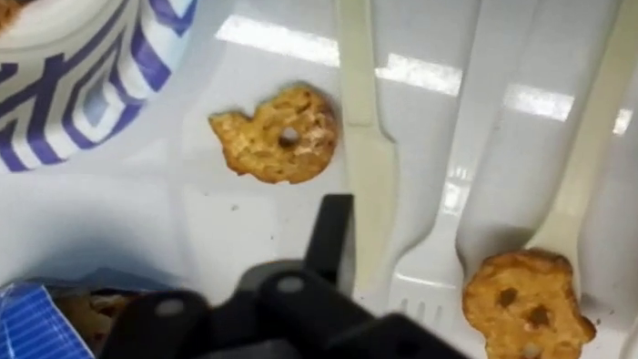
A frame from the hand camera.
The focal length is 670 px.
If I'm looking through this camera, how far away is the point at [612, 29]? 7.6in
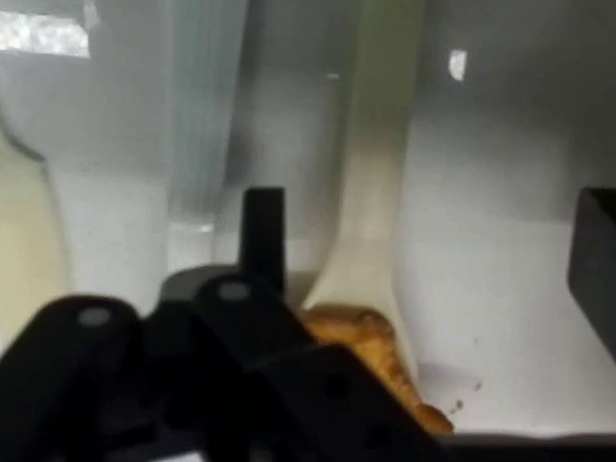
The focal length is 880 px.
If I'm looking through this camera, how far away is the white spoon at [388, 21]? 6.2in
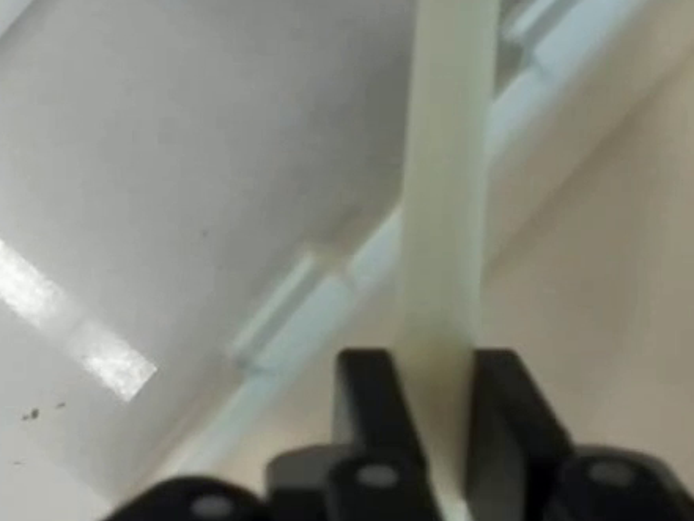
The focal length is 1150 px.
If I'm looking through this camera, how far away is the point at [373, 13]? 10.1in
